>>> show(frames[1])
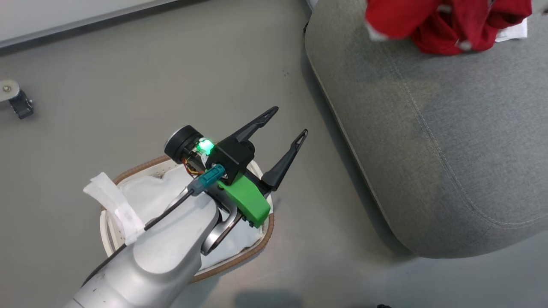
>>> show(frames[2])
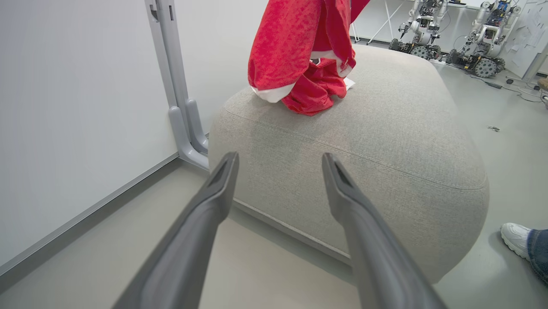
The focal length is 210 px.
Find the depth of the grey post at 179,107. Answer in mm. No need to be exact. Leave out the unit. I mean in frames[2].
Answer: 674
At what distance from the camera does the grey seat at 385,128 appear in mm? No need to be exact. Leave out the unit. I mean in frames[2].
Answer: 378
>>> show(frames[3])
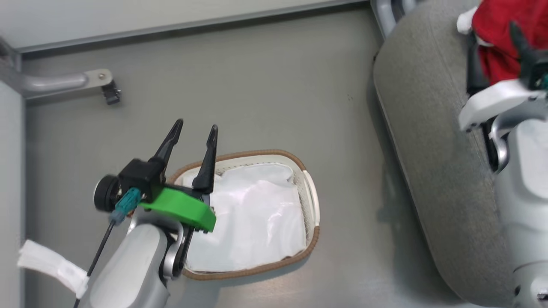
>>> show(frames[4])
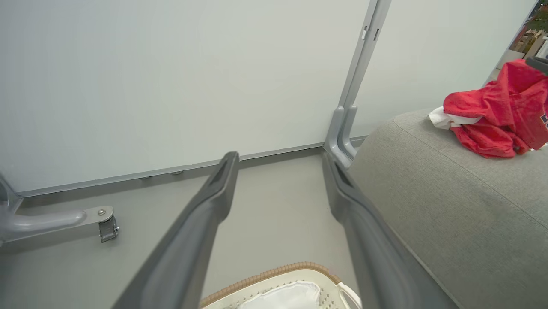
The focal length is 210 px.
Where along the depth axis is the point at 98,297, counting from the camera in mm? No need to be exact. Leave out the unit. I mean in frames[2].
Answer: 417
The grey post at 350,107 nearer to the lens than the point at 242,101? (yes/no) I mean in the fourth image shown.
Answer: No
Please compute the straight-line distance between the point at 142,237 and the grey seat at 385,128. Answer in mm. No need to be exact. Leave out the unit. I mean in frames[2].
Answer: 630
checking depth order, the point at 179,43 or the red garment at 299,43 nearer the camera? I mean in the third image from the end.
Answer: red garment at 299,43
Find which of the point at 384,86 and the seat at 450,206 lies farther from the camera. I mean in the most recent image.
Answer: point at 384,86
